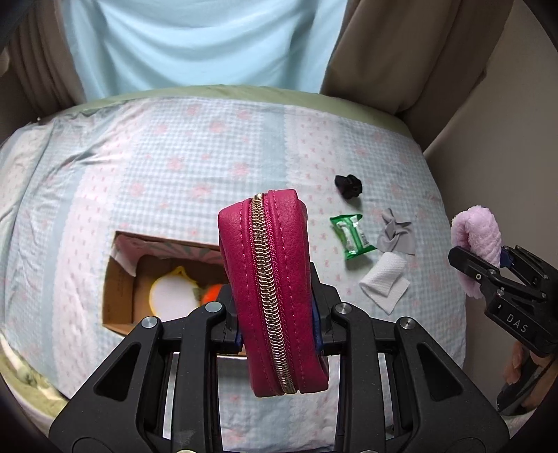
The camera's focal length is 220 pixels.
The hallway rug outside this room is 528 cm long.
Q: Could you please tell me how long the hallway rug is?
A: The hallway rug is 528 cm long.
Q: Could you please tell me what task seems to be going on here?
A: Picking up and moving small items
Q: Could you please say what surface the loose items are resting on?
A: They are resting on a bed covered with a pale checked and patterned bedspread.
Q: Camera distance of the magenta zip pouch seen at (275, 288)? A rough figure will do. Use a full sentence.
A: From the lens, the magenta zip pouch seen at (275, 288) is about 8 cm away.
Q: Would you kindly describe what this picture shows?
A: Black grippers hold a zipped pouch and a fluffy pale pink item above a bed, where an open cardboard box and several small items are lying.
